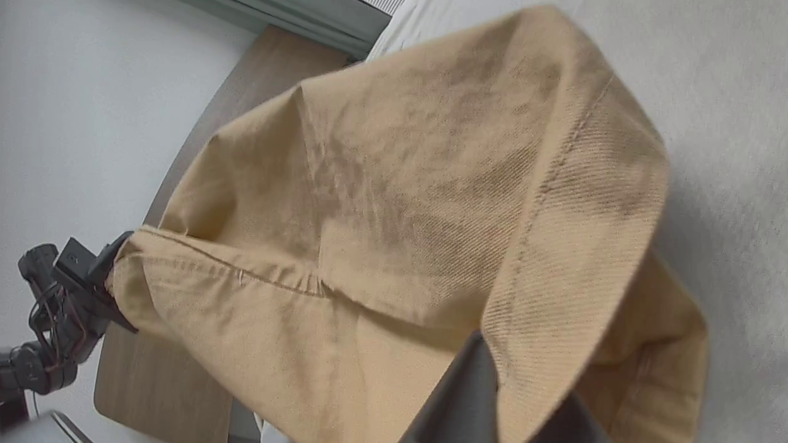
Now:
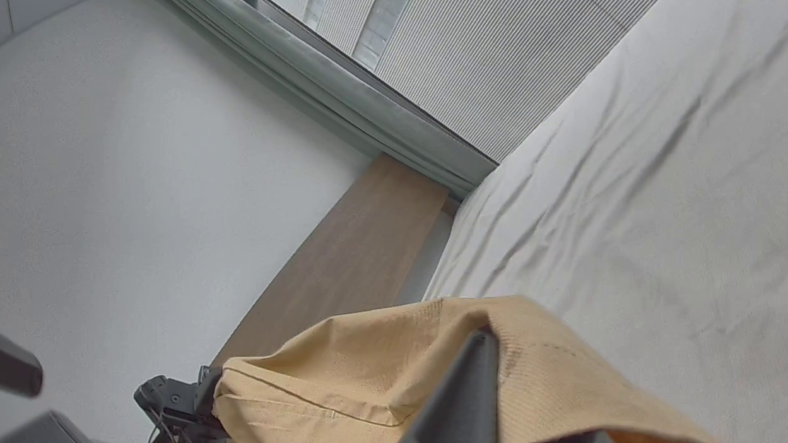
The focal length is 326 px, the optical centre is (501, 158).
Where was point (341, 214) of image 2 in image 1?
[228, 95]
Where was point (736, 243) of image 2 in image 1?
out of view
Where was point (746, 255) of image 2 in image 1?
out of view
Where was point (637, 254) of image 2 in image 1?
[484, 1]
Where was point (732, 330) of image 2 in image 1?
[583, 10]
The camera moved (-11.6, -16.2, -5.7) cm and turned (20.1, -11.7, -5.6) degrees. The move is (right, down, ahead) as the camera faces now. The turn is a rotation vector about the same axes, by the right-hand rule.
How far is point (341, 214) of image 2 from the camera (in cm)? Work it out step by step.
In image 1: (228, 95)
Lens distortion: too large to triangulate
Estimated depth ~ 122.0 cm
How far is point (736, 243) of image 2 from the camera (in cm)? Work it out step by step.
In image 1: out of view, so can't triangulate
Estimated depth ~ 27.2 cm
